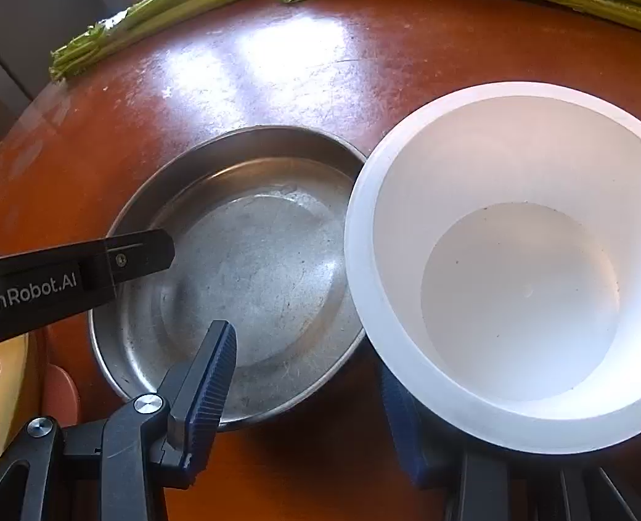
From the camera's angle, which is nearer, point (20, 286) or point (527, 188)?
point (20, 286)

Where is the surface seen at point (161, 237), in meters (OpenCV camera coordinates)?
(-0.066, -0.009, 0.148)

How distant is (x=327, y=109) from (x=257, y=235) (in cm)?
8.8

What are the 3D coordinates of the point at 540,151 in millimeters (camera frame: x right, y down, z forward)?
(78, -36, 113)

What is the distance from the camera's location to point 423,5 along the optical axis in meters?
0.238

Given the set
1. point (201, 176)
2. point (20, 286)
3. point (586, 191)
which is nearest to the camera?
point (20, 286)

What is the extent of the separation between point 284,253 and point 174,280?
0.177 ft

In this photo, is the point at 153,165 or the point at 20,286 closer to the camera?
the point at 20,286

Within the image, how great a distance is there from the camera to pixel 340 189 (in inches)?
6.37

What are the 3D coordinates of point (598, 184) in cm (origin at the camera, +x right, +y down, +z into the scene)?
(9.6, -2.4, 10.4)

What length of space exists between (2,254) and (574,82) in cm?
43.3

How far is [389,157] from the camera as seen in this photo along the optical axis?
104 millimetres

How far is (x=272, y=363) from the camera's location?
0.445 feet

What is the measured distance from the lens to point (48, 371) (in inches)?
5.06

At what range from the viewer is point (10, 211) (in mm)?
269

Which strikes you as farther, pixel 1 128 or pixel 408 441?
pixel 1 128

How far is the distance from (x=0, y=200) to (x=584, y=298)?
0.471 meters

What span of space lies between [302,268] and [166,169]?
87 mm

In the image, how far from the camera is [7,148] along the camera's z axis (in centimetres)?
36.9

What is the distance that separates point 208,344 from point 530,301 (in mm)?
104

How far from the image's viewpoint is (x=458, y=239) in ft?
0.429

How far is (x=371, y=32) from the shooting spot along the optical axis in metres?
0.234

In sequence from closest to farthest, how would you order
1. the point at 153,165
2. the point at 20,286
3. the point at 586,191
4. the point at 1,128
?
the point at 20,286 → the point at 586,191 → the point at 153,165 → the point at 1,128
